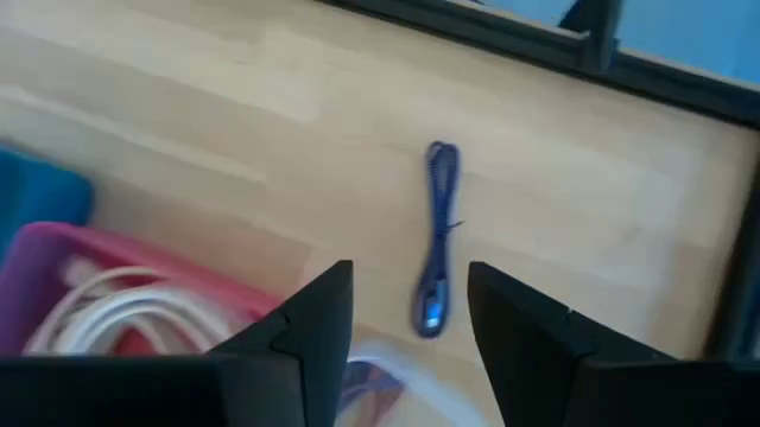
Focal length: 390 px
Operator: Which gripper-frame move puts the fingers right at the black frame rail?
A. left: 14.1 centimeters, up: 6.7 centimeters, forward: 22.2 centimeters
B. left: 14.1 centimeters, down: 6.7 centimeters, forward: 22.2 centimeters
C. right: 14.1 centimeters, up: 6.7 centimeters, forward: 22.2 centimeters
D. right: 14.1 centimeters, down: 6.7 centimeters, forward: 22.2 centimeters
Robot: C
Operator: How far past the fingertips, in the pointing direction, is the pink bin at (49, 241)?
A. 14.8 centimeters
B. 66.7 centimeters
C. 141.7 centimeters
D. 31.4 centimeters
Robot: A
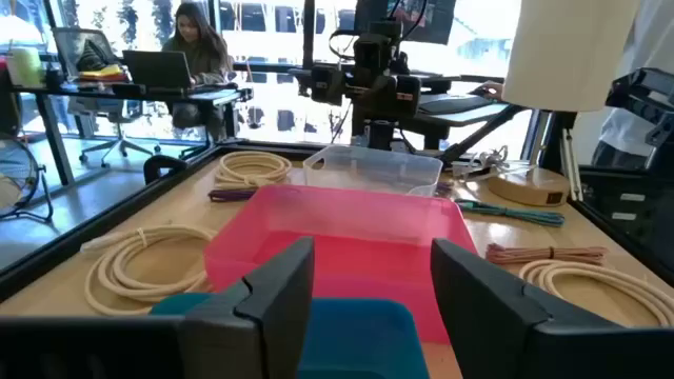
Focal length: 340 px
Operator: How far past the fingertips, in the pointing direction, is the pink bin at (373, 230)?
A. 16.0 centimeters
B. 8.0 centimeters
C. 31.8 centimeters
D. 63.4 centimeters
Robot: C
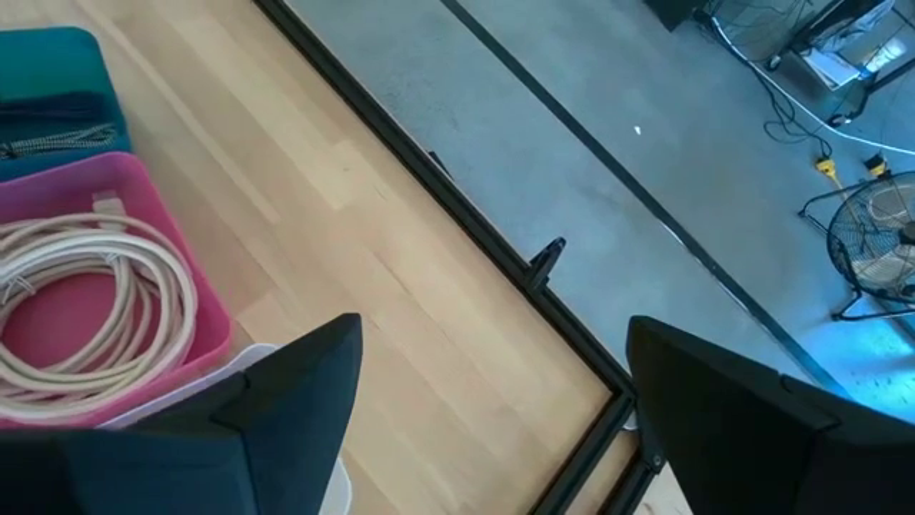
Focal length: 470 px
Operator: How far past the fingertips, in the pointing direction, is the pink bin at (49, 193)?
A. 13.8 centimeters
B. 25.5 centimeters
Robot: B
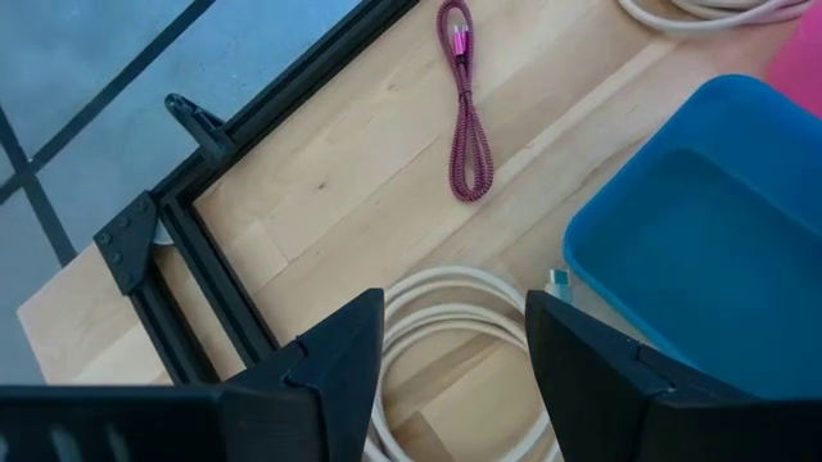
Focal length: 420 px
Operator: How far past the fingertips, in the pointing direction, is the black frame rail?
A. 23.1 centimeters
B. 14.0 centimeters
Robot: A
